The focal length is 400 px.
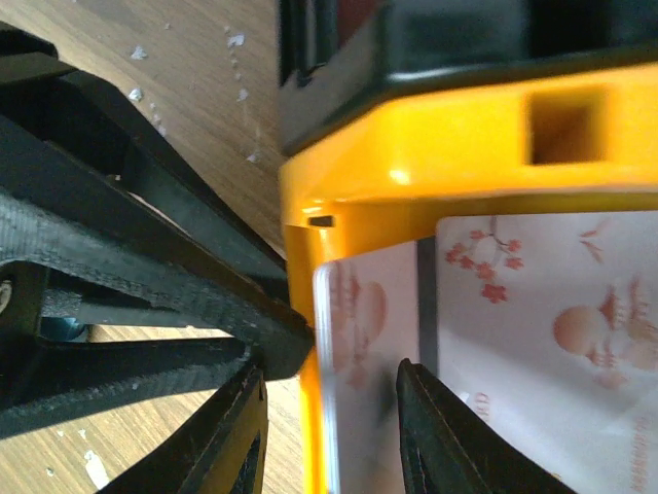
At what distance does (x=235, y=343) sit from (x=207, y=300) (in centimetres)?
2.1

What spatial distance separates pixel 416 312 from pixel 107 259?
2.83 inches

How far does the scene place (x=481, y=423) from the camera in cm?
6.5

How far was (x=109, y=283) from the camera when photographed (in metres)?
0.07

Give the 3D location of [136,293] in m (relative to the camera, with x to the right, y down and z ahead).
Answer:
(-0.035, 0.008, 0.073)

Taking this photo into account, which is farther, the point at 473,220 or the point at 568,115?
the point at 473,220

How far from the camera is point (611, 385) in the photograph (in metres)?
0.10

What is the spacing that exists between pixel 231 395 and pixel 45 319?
139 mm

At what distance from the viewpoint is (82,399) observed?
0.08 metres

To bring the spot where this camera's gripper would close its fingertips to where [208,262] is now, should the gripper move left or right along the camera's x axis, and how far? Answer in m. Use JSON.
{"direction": "left", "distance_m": 0.025}

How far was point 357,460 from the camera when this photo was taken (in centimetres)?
8.8

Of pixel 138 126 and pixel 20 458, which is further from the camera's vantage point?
pixel 20 458

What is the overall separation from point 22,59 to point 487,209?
113 millimetres

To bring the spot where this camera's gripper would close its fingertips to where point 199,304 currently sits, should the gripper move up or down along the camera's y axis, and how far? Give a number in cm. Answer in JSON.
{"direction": "up", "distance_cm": 2.2}

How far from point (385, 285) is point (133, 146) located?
0.07 m

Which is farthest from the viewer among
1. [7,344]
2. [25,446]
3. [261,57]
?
[25,446]

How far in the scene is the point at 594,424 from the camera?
0.326ft

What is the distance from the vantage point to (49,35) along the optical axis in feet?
0.56

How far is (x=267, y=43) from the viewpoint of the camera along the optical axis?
0.432 feet

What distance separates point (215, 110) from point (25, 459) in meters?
0.23

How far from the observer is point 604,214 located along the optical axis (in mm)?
92

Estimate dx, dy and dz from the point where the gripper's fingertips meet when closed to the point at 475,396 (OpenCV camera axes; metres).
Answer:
(0.039, 0.007, 0.013)

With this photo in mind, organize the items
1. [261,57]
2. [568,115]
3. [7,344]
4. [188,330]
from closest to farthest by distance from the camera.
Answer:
[568,115], [7,344], [261,57], [188,330]

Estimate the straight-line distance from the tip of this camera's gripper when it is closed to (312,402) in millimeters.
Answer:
8

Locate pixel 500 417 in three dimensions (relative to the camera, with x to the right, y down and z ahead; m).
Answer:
(0.045, 0.045, 0.107)

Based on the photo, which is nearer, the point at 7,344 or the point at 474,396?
the point at 7,344

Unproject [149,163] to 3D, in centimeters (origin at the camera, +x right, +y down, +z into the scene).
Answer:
(-4.3, -2.0, 9.5)
